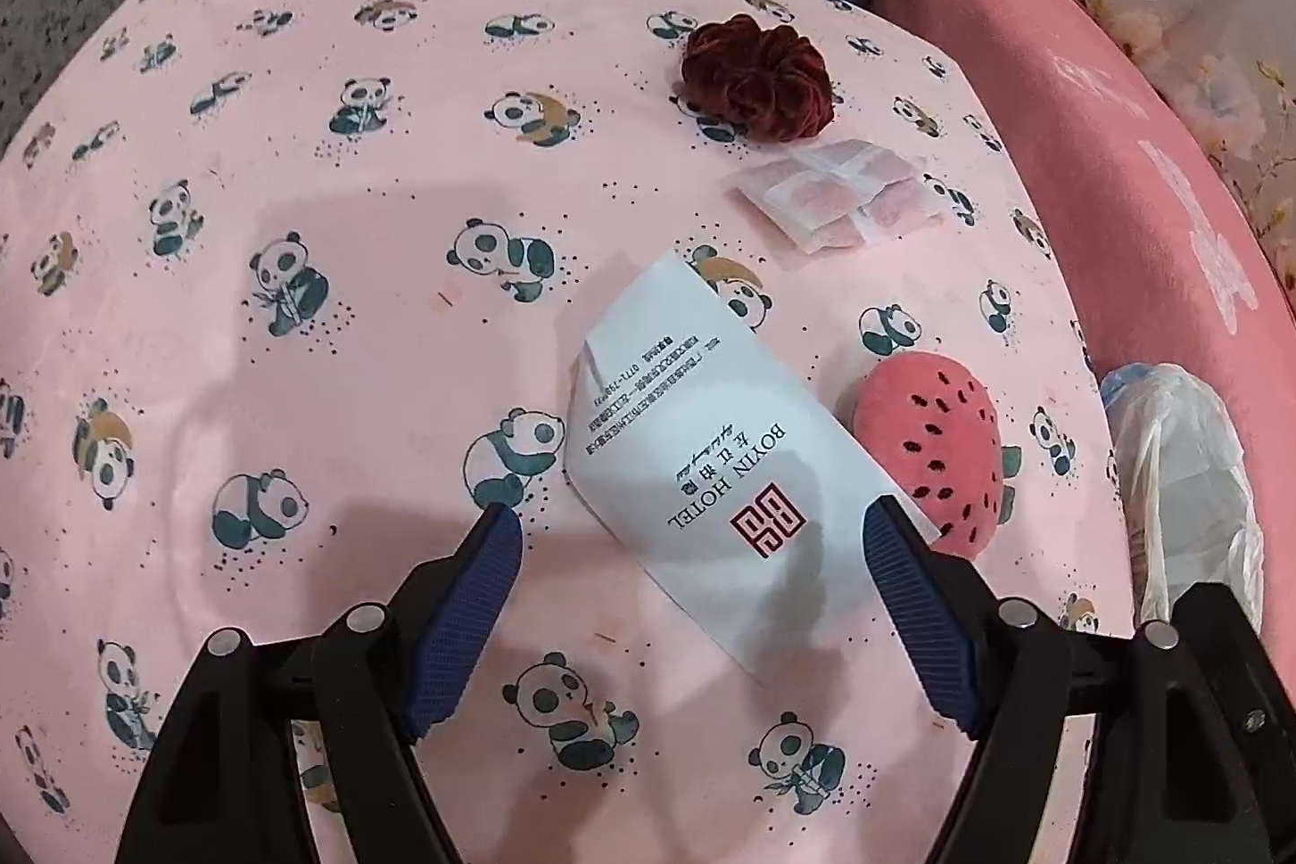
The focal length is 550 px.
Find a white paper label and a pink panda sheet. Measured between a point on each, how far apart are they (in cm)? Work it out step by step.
White paper label: at (698, 447), depth ≈ 13.6 cm
Pink panda sheet: at (322, 218), depth ≈ 15.3 cm
Gap in the image plane ≈ 14.5 cm
Depth gap = 15.3 - 13.6 = 1.7 cm
Distance = √(gap in the image plane² + depth gap²) = √(14.5² + 1.7²) = 14.6 cm
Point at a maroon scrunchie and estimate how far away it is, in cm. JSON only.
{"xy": [754, 77], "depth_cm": 21.1}
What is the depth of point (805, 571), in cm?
14.0
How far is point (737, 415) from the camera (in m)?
0.140
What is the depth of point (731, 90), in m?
0.211
